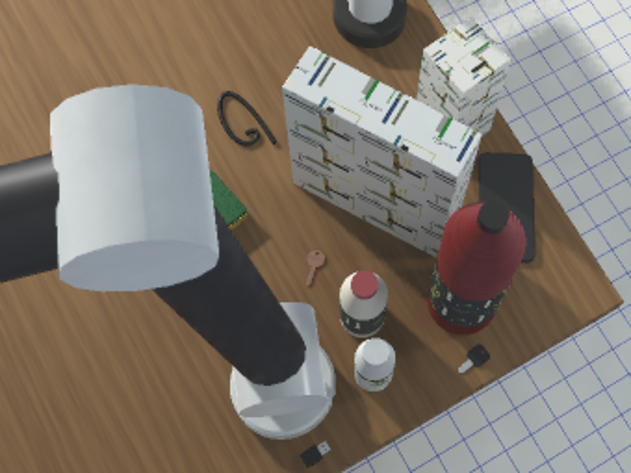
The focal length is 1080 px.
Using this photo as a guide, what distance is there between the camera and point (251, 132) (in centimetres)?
141.9

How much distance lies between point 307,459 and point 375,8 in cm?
57.0

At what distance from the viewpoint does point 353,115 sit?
3.711ft

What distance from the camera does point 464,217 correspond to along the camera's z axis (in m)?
1.099

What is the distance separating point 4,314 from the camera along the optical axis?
4.448ft

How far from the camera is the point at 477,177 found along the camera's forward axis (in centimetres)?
139.7

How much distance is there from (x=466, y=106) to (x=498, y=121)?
17.1 cm

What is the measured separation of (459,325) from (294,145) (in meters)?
0.288

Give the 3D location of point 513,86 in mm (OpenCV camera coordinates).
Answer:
(390, -299, 2115)

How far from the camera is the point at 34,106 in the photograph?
4.736 ft

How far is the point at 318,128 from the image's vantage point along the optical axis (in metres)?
1.193

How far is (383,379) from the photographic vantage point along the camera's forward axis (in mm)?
1253

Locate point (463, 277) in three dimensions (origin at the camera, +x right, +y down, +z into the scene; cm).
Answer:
(15.2, 4.3, 112.1)

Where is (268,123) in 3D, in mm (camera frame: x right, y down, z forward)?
(-60, -147, 1429)

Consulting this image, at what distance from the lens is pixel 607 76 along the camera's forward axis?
83.36 inches
